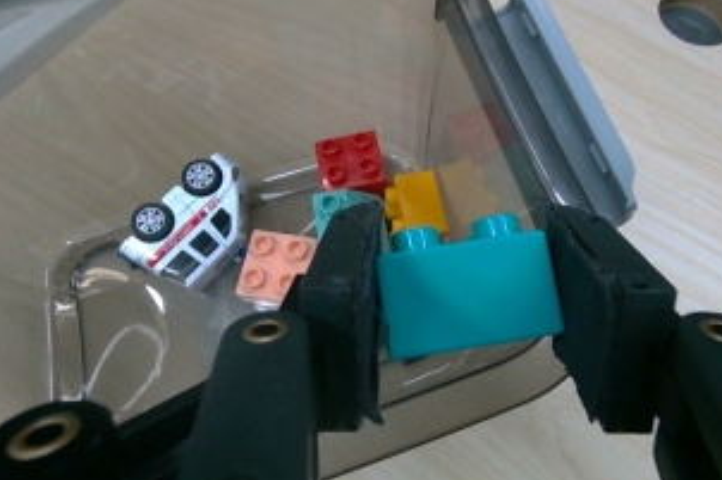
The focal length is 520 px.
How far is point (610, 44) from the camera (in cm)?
31.8
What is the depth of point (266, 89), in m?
0.235
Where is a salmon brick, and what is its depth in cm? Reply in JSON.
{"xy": [276, 263], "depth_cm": 23.6}
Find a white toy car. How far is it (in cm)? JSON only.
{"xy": [187, 220], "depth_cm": 22.5}
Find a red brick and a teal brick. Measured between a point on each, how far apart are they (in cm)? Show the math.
Red brick: pixel (357, 161), depth ≈ 25.7 cm
Teal brick: pixel (467, 287), depth ≈ 9.1 cm
Difference in the image plane ≈ 5.4 cm
Depth difference = 25.7 - 9.1 = 16.6 cm
Straight-line distance = sqrt(difference in the image plane^2 + depth difference^2) = sqrt(5.4^2 + 16.6^2) = 17.5 cm
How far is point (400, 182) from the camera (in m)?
0.241
